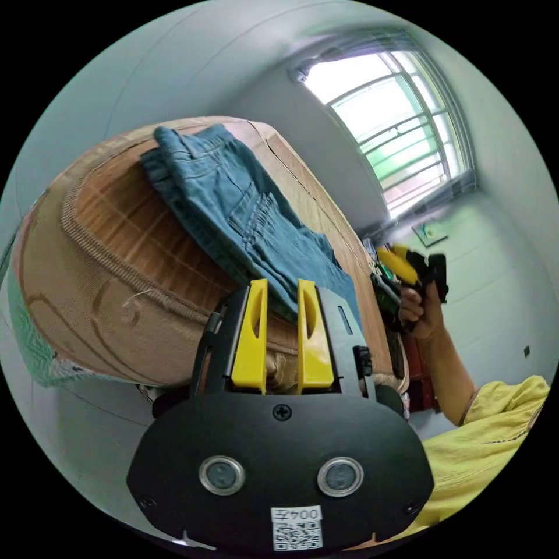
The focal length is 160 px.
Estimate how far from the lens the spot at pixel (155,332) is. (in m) 0.122 metres, roughly.
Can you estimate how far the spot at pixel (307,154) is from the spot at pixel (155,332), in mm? It's about 2002 millimetres.
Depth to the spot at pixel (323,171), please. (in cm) About 157.8 centimetres from the camera.
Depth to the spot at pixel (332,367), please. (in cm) Approximately 6.6 centimetres.
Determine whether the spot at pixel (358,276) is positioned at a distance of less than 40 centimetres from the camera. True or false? false
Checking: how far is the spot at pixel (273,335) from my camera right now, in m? Looks like 0.216 metres.
